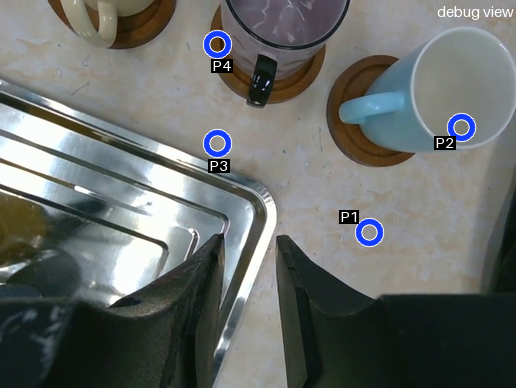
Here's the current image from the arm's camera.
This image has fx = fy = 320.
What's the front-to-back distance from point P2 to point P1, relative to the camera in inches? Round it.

Roughly 3 inches.

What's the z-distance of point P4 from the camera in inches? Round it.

11 inches from the camera.

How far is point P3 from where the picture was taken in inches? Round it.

12 inches from the camera.

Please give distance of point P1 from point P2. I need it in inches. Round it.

The distance is about 5 inches.

